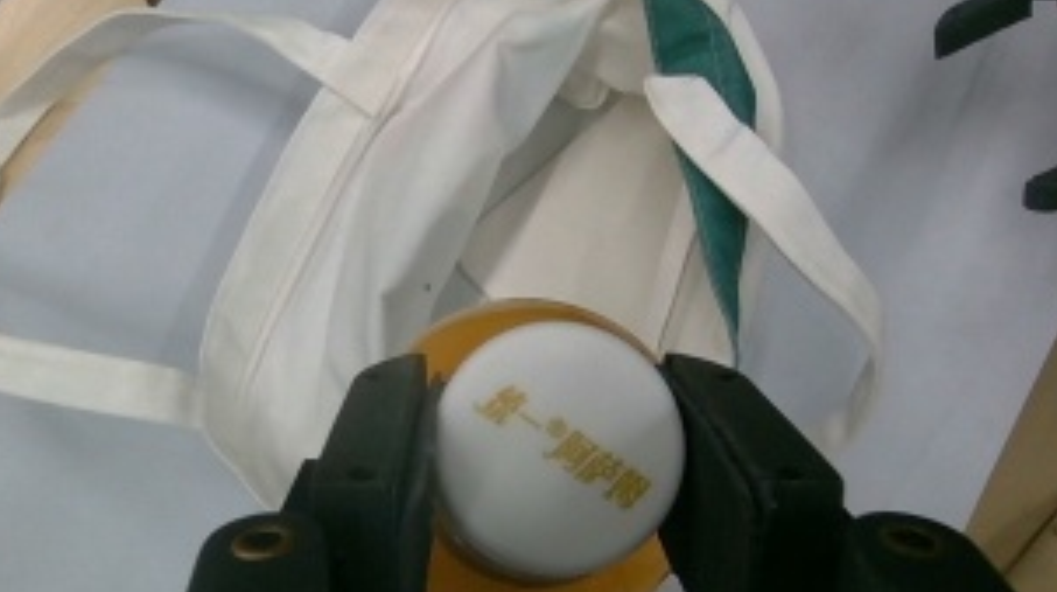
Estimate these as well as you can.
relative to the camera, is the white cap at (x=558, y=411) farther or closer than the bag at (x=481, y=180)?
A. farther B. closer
B. closer
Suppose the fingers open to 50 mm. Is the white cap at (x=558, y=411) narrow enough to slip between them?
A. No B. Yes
B. Yes
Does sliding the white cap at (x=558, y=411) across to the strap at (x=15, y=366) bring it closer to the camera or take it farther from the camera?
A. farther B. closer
A. farther
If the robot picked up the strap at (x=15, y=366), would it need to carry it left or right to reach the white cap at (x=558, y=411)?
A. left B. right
B. right
